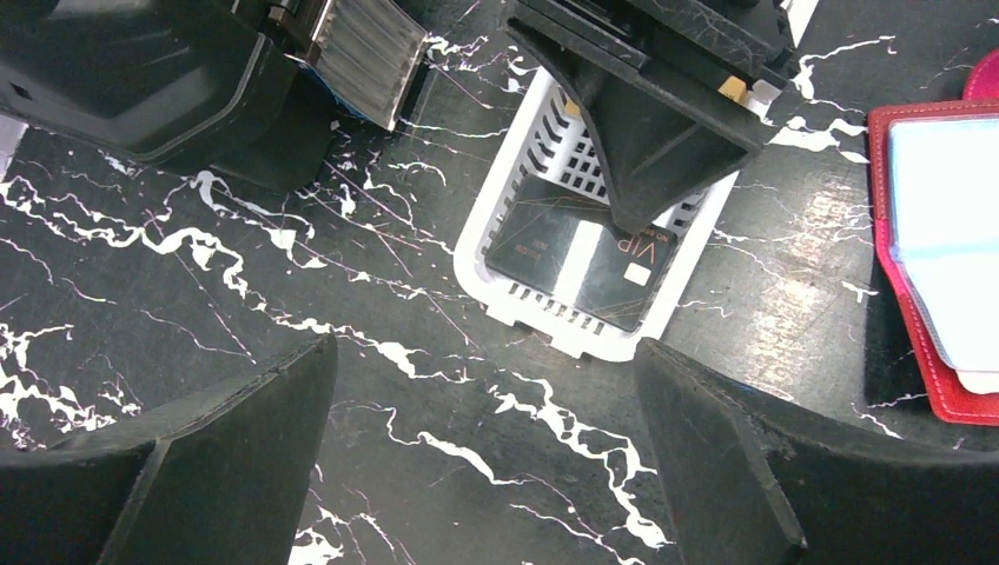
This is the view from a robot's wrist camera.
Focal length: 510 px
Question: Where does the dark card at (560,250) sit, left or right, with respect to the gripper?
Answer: right

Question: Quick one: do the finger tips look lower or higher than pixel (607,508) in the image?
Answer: higher

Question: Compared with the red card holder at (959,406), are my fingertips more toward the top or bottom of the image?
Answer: top

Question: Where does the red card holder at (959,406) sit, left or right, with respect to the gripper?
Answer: right

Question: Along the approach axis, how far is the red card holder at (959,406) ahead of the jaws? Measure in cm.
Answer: approx. 1.1 centimeters

